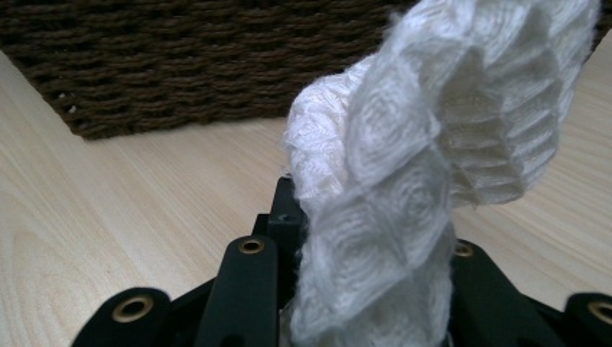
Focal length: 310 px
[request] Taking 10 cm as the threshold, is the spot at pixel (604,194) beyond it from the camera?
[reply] Yes
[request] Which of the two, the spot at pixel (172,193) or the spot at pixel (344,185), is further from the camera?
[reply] The spot at pixel (172,193)
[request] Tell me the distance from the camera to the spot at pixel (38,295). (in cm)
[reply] 15.9 cm
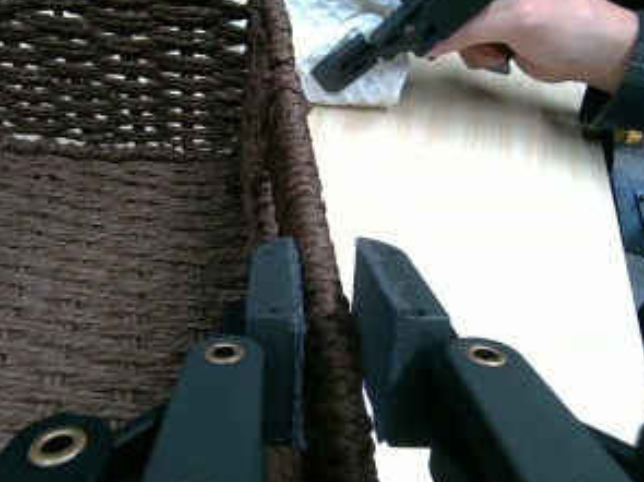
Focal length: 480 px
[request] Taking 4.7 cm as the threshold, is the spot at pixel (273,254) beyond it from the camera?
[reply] Yes
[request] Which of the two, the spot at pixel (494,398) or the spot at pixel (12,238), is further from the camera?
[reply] The spot at pixel (12,238)
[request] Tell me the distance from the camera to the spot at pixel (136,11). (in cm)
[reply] 21.1 cm
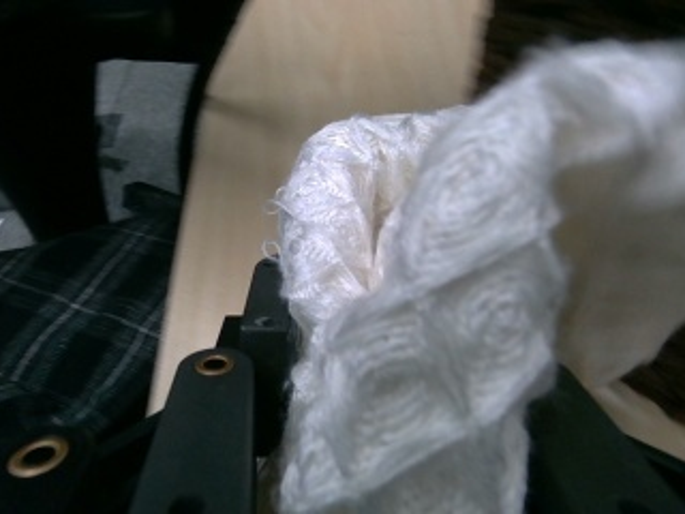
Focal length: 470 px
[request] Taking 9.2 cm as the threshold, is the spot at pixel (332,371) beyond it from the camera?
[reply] No
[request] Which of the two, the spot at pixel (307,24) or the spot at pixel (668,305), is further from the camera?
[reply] The spot at pixel (307,24)
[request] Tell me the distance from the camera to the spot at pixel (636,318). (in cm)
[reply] 8.2 cm
